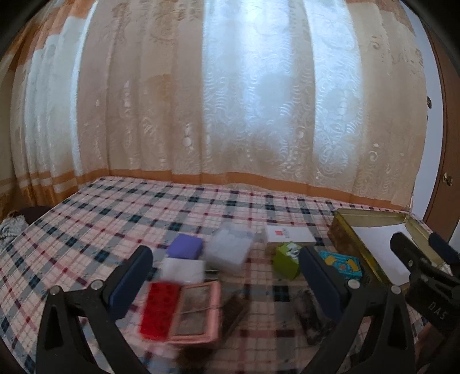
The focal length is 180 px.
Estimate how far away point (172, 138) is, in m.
0.412
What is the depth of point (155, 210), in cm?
33.5
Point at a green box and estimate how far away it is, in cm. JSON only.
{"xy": [287, 259], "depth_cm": 19.9}
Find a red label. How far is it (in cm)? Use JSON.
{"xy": [279, 233], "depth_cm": 25.3}
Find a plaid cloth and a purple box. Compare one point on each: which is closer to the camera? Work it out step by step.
Plaid cloth: pixel (115, 219), depth: about 29.0 cm
Purple box: pixel (185, 246), depth: about 21.8 cm
Comparison: 21.8 < 29.0
Closer to the camera: purple box
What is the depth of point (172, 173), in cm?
46.0
